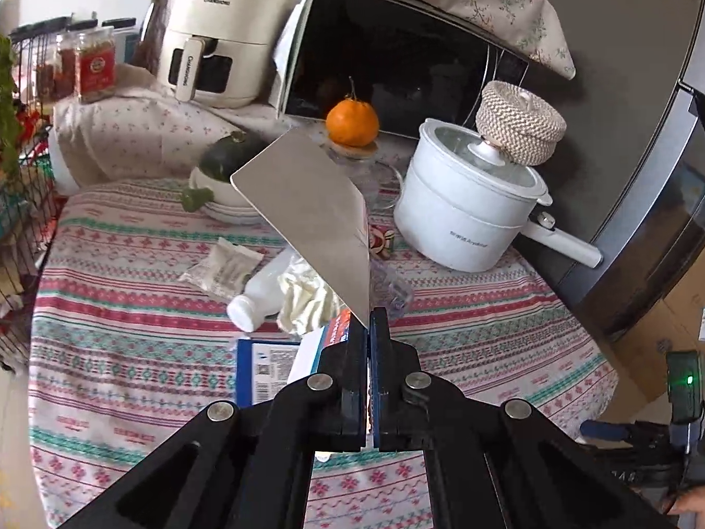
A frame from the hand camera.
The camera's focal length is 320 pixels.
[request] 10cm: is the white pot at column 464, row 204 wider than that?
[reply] yes
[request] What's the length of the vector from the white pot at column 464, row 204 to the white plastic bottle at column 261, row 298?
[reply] approximately 29.7cm
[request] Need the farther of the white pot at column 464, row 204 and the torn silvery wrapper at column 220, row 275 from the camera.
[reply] the white pot
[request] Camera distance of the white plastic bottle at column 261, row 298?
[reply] approximately 32.8cm
